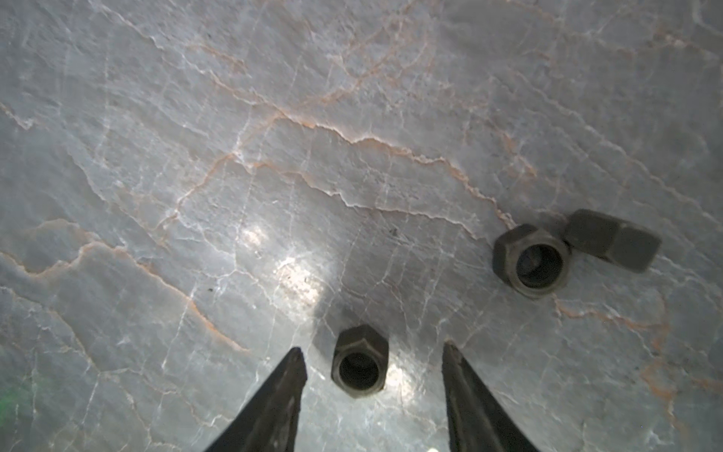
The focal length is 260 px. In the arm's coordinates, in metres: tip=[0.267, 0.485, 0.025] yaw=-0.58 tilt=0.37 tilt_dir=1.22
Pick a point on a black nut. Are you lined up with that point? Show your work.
Black nut: pixel (360, 363)
Spot straight below the gripper: (379, 367)
Error right in the picture ≈ -0.008 m
Error up in the picture ≈ -0.003 m
Picture right, in the arm's axes = (cos(yaw), sin(yaw)) = (cos(-0.58), sin(-0.58)) = (0.836, -0.548)
Picture up, in the arm's axes = (-sin(yaw), cos(yaw)) = (0.548, 0.836)
Move = error right × picture right + error up × picture up = -0.008 × (0.836, -0.548) + (-0.003) × (0.548, 0.836) = (-0.008, 0.002) m
New position = tip + move = (0.267, 0.485) + (-0.008, 0.002) = (0.259, 0.487) m
Length of the move = √((-0.008)² + 0.002²) = 0.008 m
Lined up (within 0.02 m)? 0.008 < 0.02, so yes
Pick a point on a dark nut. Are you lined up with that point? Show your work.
Dark nut: pixel (603, 236)
Spot straight below the gripper: (379, 367)
Error right in the picture ≈ 0.065 m
Error up in the picture ≈ 0.049 m
Picture right, in the arm's axes = (cos(yaw), sin(yaw)) = (cos(-0.58), sin(-0.58)) = (0.836, -0.548)
Picture up, in the arm's axes = (-sin(yaw), cos(yaw)) = (0.548, 0.836)
Move = error right × picture right + error up × picture up = 0.065 × (0.836, -0.548) + 0.049 × (0.548, 0.836) = (0.081, 0.005) m
New position = tip + move = (0.267, 0.485) + (0.081, 0.005) = (0.348, 0.490) m
Length of the move = √(0.081² + 0.005²) = 0.081 m
Lined up (within 0.02 m)? 0.081 ≥ 0.02, so no
